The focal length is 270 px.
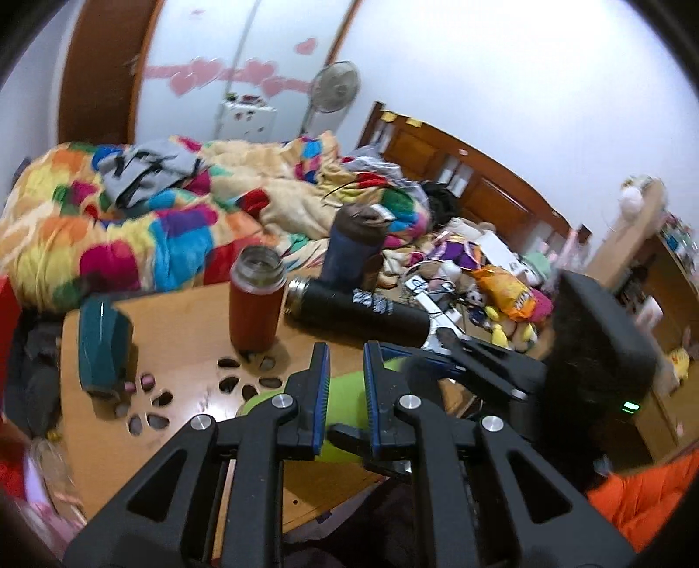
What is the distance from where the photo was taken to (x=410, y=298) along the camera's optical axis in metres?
0.84

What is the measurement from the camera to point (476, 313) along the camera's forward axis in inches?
35.34

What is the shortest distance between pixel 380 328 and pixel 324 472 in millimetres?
205

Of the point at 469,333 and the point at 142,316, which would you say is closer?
the point at 142,316

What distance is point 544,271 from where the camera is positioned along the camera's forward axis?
942 millimetres

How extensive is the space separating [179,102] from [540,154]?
2286 mm

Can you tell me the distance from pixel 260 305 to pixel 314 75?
235.8 centimetres

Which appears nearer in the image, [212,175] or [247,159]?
[212,175]

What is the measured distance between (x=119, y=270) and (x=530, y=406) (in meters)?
0.61

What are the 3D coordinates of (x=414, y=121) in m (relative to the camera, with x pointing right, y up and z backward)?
(0.379, 0.948, -1.346)

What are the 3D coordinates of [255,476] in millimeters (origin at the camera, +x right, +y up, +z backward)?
(-23, -47, -50)

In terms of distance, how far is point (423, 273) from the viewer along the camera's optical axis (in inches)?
37.75

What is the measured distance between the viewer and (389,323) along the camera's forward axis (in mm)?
366

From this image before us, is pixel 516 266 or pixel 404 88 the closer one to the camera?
pixel 516 266

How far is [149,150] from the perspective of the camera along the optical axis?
0.60 m

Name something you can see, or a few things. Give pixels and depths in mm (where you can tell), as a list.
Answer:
- flower-shaped cutouts (244,380): 279 mm
- teal cup (102,345)
- green cup (344,406): 125 mm

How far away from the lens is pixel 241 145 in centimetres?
102.7

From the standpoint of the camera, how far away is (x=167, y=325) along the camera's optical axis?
0.29 metres
